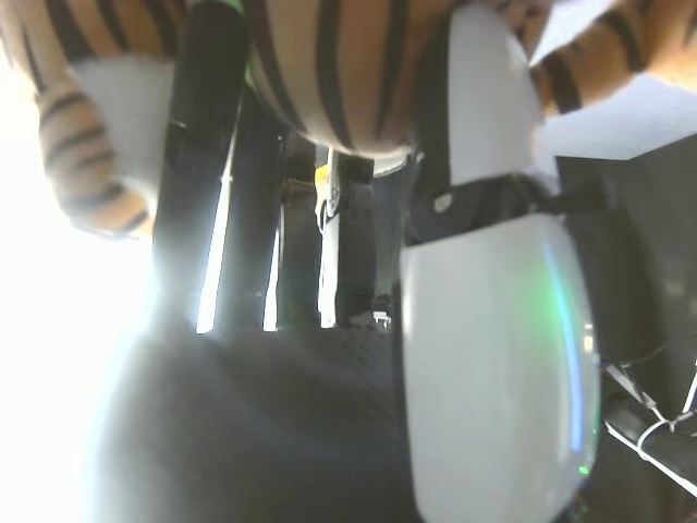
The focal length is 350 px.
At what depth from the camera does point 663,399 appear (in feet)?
2.112

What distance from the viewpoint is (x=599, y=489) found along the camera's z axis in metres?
0.650

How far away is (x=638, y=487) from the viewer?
0.633 meters

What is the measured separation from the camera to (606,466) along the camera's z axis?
657mm
